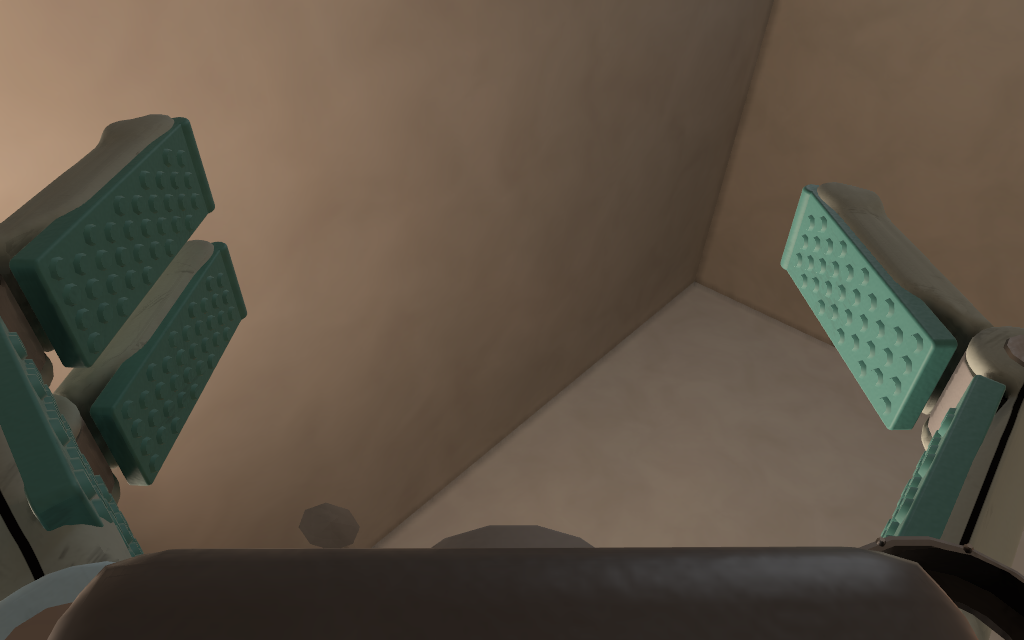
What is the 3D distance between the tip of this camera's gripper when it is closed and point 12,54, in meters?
1.428

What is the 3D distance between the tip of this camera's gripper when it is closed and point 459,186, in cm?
218.3

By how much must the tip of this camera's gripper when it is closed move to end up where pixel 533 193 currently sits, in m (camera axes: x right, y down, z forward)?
(0.086, -0.480, 2.498)

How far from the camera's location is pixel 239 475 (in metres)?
2.079

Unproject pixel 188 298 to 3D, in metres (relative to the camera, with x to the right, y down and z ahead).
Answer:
(-0.059, -0.004, 0.121)

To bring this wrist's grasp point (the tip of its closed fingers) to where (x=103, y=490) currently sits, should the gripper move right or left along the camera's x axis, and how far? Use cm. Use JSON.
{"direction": "left", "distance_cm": 5.4}

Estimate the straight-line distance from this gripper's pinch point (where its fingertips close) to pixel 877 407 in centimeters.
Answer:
7.1

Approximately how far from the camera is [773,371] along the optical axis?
399.5cm

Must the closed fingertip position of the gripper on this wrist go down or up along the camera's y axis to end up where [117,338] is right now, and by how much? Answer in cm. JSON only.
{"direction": "down", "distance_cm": 2.0}

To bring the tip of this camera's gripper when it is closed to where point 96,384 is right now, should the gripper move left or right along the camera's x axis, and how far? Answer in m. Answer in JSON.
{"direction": "left", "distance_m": 0.064}

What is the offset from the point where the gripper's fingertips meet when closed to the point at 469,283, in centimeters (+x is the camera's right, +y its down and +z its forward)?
(-16.3, -12.3, 243.9)

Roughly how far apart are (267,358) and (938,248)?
3.436 meters

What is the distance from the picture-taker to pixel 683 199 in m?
3.854

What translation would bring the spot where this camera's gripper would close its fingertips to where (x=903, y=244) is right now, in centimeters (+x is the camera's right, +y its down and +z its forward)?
(6.6, 0.5, -2.0)

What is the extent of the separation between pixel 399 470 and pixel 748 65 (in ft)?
9.356

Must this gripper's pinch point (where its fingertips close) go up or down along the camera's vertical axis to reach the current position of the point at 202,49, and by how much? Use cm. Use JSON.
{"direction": "up", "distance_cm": 55.5}

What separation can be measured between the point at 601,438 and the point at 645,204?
1.243m

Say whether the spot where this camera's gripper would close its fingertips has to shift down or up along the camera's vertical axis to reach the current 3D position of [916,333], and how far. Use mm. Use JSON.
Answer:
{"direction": "down", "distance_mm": 19}

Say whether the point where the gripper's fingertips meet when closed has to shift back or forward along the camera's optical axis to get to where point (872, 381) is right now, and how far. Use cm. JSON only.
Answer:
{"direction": "back", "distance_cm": 2.6}

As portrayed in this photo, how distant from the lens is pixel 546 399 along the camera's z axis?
143.41 inches
